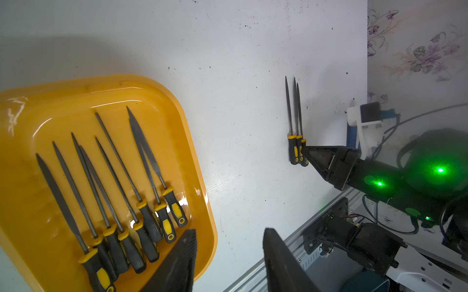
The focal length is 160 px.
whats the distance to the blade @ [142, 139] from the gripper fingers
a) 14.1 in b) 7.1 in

b) 7.1 in

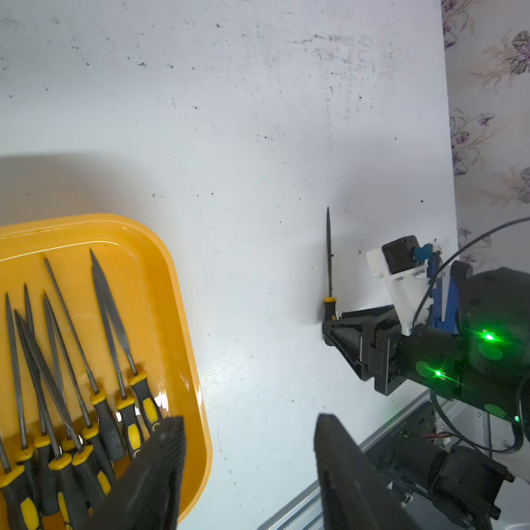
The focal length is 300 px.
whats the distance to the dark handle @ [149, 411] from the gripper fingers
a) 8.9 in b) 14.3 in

a) 8.9 in

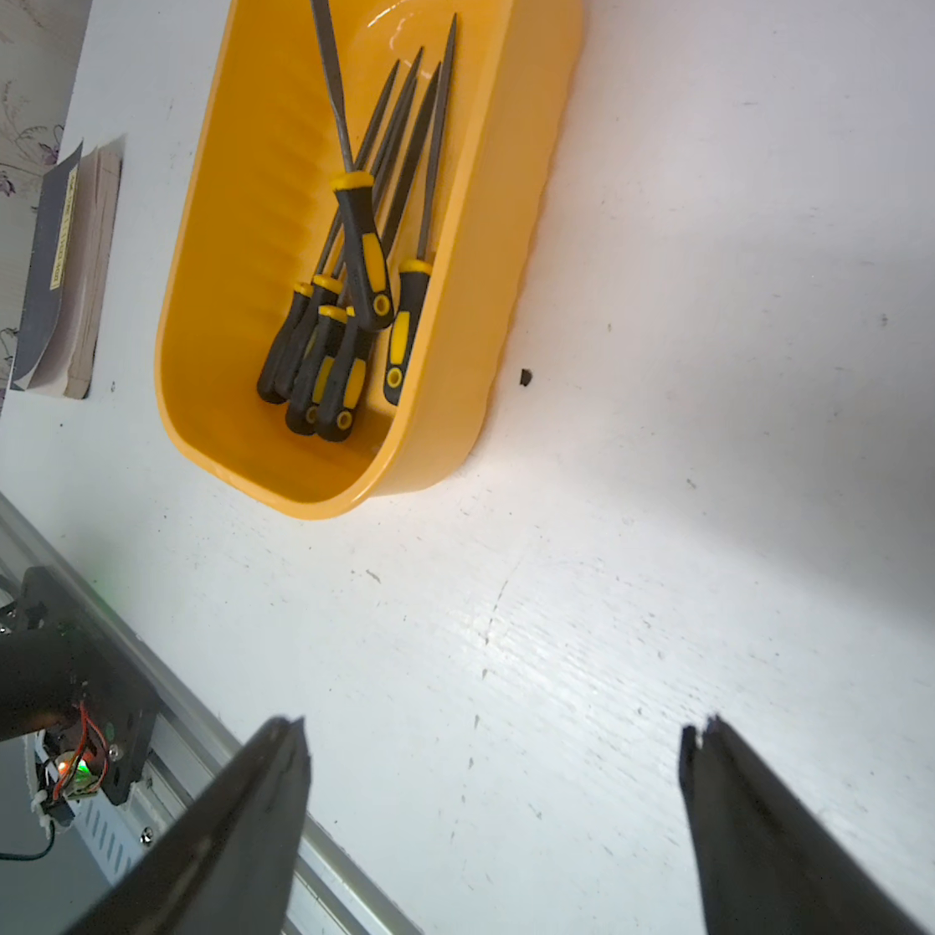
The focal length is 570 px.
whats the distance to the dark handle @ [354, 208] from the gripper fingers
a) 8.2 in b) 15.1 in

a) 8.2 in

